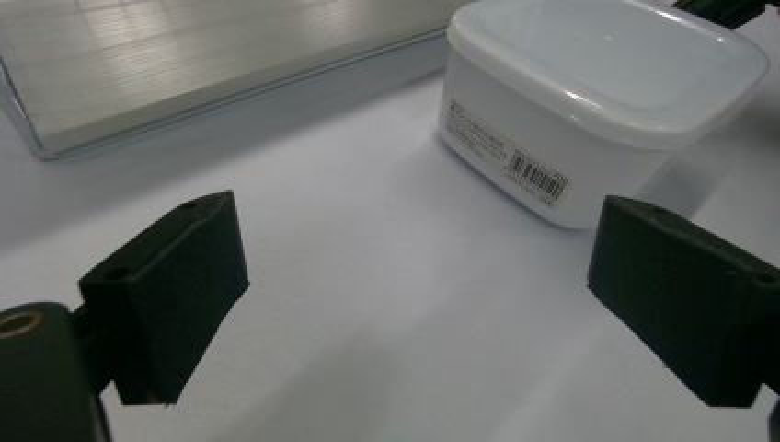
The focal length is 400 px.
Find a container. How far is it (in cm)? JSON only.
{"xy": [539, 118], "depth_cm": 16.0}
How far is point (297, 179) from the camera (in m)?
0.19
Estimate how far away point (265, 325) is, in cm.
14.4
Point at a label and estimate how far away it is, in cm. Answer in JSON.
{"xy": [534, 177], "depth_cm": 17.7}
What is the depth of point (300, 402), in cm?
12.8
